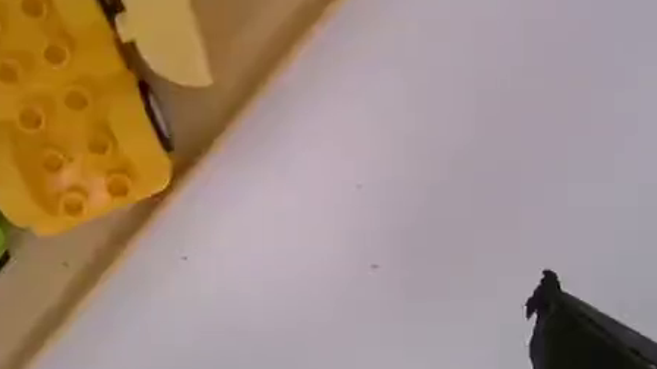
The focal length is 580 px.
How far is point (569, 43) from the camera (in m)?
0.228
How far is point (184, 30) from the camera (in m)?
0.178
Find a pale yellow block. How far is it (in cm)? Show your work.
Pixel: (157, 10)
Edges: (118, 28), (191, 7)
Apparent span = sqrt((191 - 118)^2 + (28 - 7)^2) = 76 px
Actual span: about 2.4 cm
Distance from the camera = focal length * actual span / apparent span = 580 * 2.4 / 76 = 18.3 cm
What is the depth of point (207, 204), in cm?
22.4
